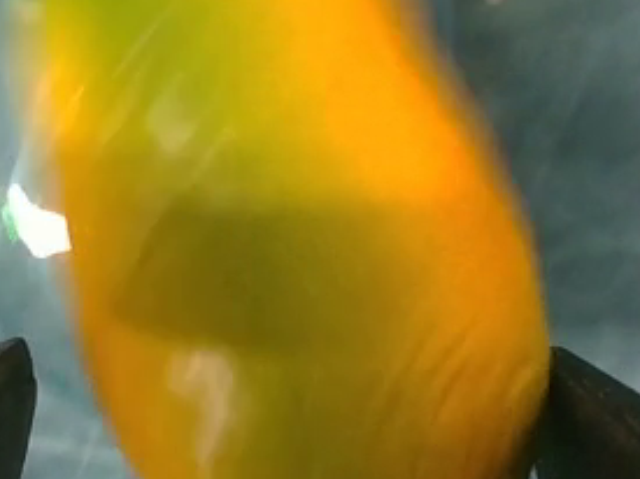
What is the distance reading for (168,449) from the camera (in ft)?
0.378

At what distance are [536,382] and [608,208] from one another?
62 millimetres

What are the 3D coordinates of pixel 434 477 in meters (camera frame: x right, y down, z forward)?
(0.014, 0.029, 0.112)

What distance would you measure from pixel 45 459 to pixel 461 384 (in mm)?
124

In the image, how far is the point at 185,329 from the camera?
0.111m

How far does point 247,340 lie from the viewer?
0.109 m

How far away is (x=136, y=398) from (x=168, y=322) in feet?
0.041

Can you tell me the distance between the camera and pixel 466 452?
0.113 metres

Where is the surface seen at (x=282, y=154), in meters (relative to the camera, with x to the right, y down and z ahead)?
(-0.004, -0.010, 0.109)

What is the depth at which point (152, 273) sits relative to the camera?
0.365 feet

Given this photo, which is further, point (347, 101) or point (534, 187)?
point (534, 187)

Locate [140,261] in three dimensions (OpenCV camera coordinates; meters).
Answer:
(-0.022, 0.003, 0.112)

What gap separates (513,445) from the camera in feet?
0.388

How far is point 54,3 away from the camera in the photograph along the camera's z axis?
0.116 meters

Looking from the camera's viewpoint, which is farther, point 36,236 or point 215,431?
point 36,236

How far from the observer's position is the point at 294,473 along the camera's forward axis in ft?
0.361

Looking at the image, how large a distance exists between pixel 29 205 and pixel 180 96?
82mm

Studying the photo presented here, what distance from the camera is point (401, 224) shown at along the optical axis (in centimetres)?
11.1

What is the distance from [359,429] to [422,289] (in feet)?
0.060

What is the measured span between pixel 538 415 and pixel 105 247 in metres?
0.062

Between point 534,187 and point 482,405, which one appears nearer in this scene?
point 482,405
